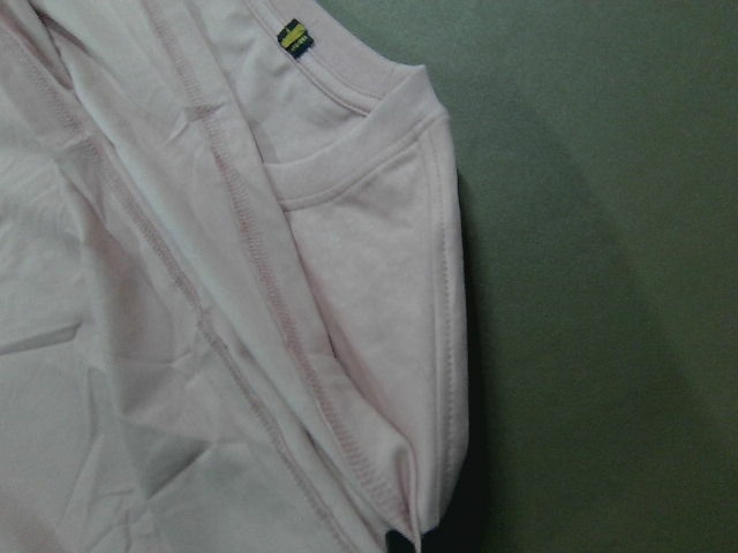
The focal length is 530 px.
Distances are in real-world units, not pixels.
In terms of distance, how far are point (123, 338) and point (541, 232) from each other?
18.5 centimetres

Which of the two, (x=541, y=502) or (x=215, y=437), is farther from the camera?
(x=215, y=437)

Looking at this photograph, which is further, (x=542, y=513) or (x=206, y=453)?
(x=206, y=453)

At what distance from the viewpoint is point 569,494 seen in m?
0.194

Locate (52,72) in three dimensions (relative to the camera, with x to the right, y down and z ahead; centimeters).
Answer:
(-15.6, -10.0, 26.1)

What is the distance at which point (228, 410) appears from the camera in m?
0.222

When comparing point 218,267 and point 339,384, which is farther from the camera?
point 218,267

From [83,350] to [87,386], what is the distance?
16 millimetres

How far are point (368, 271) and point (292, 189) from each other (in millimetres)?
48

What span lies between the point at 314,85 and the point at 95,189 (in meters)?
0.114

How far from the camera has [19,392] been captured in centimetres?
25.2

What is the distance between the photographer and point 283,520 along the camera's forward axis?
0.697ft

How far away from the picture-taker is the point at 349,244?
0.726 ft

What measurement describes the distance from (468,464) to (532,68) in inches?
6.12

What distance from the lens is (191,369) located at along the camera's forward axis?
230mm

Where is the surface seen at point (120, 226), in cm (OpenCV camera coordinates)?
(-11.4, -2.2, 24.4)

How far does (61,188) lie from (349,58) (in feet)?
0.487

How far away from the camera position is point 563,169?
0.203 metres

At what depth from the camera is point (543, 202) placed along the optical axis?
204 mm

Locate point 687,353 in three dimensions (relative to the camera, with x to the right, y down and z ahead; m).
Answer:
(0.113, 0.028, 0.189)

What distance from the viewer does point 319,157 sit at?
0.737 ft
